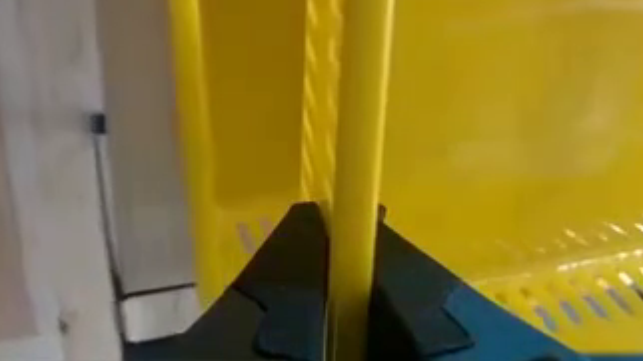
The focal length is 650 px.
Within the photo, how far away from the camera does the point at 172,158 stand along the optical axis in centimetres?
33.9

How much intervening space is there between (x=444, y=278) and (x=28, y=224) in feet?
0.97

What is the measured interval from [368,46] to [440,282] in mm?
29

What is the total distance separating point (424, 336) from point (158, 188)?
0.29 metres

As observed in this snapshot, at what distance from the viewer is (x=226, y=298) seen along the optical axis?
73 mm

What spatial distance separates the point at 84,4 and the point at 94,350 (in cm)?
19.8

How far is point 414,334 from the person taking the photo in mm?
67

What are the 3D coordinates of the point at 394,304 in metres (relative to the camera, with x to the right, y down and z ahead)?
(0.008, 0.013, 0.073)

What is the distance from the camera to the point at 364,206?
77 millimetres

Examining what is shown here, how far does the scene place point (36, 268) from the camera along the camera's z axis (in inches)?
13.23

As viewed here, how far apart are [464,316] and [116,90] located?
27.5 centimetres

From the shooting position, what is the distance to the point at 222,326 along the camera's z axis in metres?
0.07

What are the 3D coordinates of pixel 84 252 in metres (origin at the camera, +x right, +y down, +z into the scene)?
(-0.127, 0.038, 0.343)

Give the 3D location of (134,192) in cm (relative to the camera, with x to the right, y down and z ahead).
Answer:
(-10.0, 0.6, 34.0)

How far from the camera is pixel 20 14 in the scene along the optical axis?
0.28m

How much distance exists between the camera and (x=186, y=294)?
38.0cm

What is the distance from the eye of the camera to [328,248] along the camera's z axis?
8.8 centimetres

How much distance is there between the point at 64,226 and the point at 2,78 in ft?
0.28
